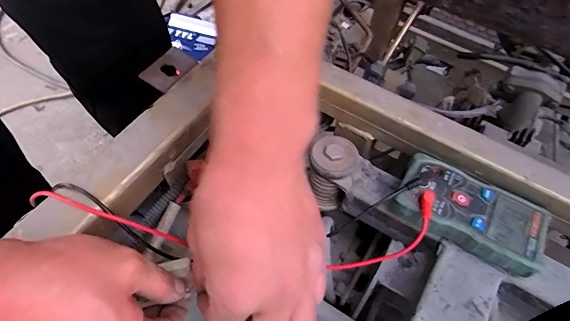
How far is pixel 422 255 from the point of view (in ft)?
1.127

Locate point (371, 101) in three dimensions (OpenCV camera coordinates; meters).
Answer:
(0.076, -0.052, 0.347)

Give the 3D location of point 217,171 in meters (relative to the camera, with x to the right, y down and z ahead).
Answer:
(-0.036, 0.006, 0.210)

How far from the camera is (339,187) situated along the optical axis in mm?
350

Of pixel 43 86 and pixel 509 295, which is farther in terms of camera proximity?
pixel 43 86

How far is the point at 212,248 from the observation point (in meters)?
0.211

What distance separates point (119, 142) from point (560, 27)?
312 millimetres

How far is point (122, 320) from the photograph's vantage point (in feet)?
0.724

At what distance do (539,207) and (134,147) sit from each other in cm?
31.8

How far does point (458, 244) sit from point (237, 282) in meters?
0.189

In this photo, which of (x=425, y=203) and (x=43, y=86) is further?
(x=43, y=86)

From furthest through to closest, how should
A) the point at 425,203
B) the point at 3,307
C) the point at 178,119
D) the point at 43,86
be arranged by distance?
the point at 43,86
the point at 178,119
the point at 425,203
the point at 3,307

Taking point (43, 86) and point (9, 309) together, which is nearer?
point (9, 309)

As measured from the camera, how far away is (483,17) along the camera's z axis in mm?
265

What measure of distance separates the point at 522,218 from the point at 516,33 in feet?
0.452

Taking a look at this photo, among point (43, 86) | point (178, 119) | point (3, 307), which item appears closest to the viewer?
point (3, 307)

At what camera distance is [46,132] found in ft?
2.909

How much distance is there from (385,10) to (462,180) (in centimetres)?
33.2

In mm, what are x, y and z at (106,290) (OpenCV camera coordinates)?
(-98, 72, 218)

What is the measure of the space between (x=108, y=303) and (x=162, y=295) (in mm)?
51

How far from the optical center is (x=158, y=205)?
1.087 ft

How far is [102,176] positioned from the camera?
291 millimetres

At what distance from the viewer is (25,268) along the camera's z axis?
20.3 cm
